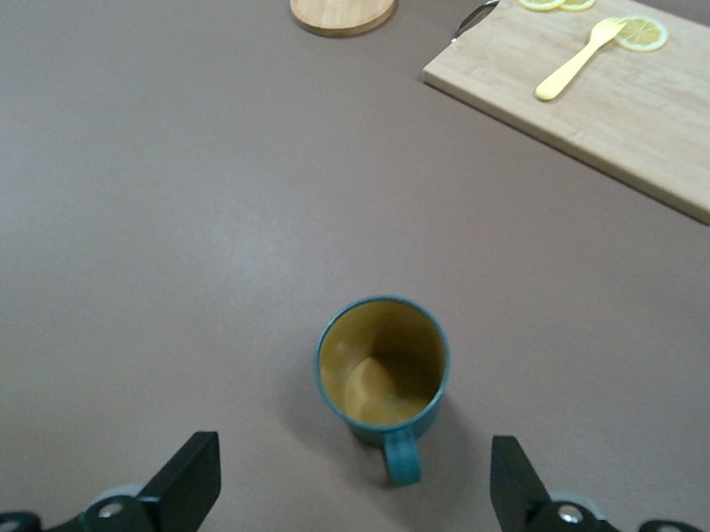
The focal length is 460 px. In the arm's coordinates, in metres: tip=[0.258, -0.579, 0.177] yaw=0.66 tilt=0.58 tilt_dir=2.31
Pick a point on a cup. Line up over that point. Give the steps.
Cup: at (383, 373)
Going straight down, the gripper lands at: (388, 496)
Offset right in the image ≈ -0.001 m
Offset up in the image ≈ 0.090 m
Image right, in the arm's axes = (cos(yaw), sin(yaw)) = (cos(0.66), sin(0.66)) = (0.790, 0.613)
Image up, in the arm's axes = (-sin(yaw), cos(yaw)) = (-0.613, 0.790)
Move = offset right × image right + offset up × image up = -0.001 × (0.790, 0.613) + 0.090 × (-0.613, 0.790) = (-0.056, 0.070) m
Target = tip + move = (0.258, -0.579) + (-0.056, 0.070) = (0.202, -0.509) m
Distance to move = √((-0.056)² + 0.070²) = 0.090 m
Lined up already (within 0.02 m)? 0.090 ≥ 0.02, so no
